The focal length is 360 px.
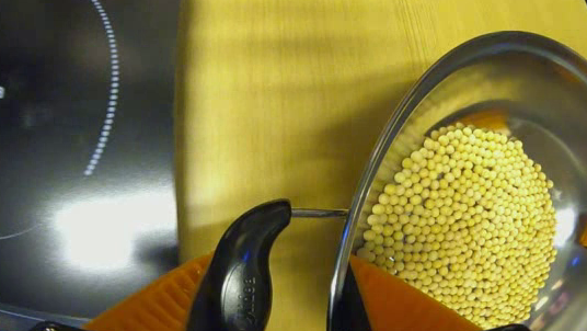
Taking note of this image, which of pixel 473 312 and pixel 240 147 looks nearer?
pixel 473 312

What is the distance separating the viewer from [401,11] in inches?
10.98

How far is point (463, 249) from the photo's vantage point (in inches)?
7.11

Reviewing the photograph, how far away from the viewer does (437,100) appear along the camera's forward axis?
16.7cm

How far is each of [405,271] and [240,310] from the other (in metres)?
0.099

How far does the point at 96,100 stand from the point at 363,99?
18.8 centimetres

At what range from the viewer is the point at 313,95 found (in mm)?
251

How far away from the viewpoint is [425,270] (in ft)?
0.577

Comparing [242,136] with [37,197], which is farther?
[242,136]

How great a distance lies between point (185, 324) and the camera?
94 millimetres

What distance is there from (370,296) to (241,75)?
0.189m

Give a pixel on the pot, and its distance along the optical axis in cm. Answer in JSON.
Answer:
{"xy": [555, 109], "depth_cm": 18.1}

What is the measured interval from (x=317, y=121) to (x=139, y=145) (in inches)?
4.98

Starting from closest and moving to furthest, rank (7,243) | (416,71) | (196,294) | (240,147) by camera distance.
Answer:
(196,294), (7,243), (240,147), (416,71)

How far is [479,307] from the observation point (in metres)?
0.177

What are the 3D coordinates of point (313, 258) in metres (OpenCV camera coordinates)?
(0.014, 0.075, 0.240)

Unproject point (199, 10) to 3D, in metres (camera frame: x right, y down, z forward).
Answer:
(-0.071, -0.131, 0.234)

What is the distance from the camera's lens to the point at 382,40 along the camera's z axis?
0.887 feet
